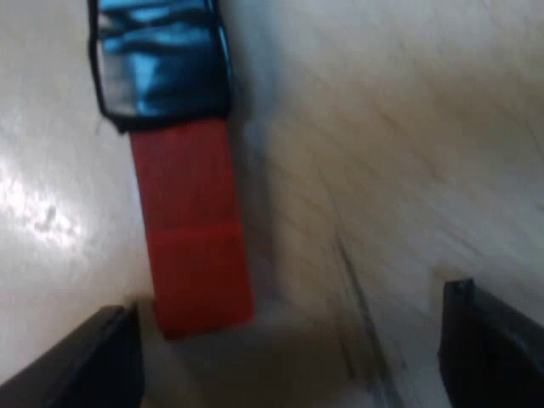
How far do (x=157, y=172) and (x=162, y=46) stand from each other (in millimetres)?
25

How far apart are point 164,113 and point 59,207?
42 millimetres

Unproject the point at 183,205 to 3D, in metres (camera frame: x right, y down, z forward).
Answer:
(-0.020, -0.002, 0.108)

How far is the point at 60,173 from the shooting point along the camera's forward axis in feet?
0.404

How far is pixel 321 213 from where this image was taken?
129mm

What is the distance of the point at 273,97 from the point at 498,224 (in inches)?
2.58

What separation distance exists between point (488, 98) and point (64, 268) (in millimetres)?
111

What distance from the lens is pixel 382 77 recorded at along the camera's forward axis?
127 millimetres

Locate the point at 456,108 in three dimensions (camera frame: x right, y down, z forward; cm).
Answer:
(4.3, -2.6, 12.9)

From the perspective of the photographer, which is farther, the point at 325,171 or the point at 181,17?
the point at 325,171

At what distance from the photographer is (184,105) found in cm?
10.1

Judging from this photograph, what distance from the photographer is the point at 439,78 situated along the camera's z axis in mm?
128

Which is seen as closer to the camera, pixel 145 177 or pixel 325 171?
pixel 145 177

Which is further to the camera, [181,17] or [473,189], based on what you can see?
[473,189]

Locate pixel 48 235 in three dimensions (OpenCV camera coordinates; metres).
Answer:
(-0.055, 0.005, 0.125)

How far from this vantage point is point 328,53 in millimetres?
125

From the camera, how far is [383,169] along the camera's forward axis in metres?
0.129

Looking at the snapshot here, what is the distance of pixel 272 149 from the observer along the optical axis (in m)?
0.126

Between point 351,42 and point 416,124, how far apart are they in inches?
1.01

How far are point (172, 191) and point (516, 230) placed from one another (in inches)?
3.43

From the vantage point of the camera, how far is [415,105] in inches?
5.04
